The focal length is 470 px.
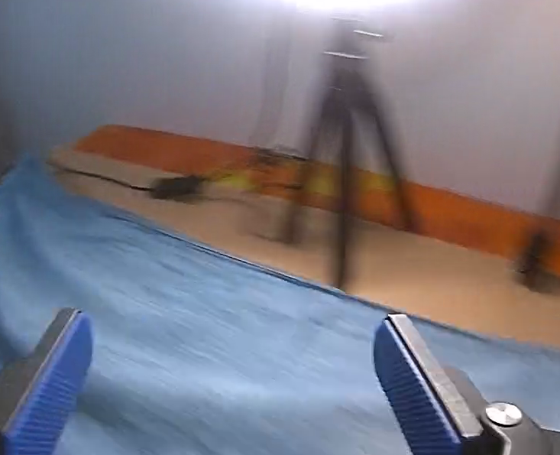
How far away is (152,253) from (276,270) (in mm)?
128

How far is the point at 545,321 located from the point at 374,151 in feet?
0.84

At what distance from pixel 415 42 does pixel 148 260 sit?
325 mm

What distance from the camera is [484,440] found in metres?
0.07

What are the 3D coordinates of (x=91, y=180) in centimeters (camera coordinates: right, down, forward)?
(-24.0, -5.7, 56.7)

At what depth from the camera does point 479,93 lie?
0.40 m

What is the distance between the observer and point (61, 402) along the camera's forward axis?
0.282ft

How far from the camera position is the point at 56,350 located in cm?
8.9

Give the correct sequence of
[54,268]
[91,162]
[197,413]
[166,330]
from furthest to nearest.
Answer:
[91,162] → [54,268] → [166,330] → [197,413]

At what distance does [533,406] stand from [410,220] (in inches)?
8.34

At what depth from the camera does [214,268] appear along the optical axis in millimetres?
429

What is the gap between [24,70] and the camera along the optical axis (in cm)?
70.7

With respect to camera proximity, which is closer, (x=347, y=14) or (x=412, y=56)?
(x=347, y=14)

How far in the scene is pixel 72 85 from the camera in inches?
26.45

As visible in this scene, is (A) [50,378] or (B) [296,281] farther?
(B) [296,281]

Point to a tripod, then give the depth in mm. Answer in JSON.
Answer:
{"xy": [349, 148], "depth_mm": 362}

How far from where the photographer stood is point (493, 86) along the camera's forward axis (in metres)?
0.39

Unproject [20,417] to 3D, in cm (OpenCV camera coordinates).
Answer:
(-4.4, 3.4, 6.9)
